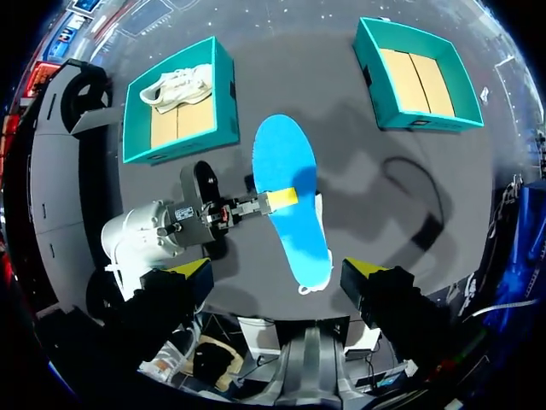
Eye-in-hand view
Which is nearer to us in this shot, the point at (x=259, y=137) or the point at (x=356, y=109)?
From the camera's viewpoint, the closer of the point at (x=259, y=137) and the point at (x=356, y=109) is the point at (x=259, y=137).

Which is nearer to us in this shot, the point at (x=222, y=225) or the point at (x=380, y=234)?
From the camera's viewpoint, the closer of the point at (x=222, y=225) and the point at (x=380, y=234) is the point at (x=222, y=225).

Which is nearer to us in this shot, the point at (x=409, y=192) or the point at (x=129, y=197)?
From the camera's viewpoint, the closer of the point at (x=409, y=192) and the point at (x=129, y=197) is the point at (x=409, y=192).

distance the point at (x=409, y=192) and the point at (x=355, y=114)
distance from the point at (x=409, y=192) to the point at (x=355, y=114) is roughly 27.8 centimetres

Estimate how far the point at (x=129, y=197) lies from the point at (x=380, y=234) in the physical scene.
The real-world distance between the point at (x=380, y=234) and the point at (x=129, y=197) is approximately 96.9 centimetres.

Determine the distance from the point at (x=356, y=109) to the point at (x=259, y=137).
The actual distance between the point at (x=356, y=109) and the point at (x=259, y=137) is close to 34.0 centimetres.

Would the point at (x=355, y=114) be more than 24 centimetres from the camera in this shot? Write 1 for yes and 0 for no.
1

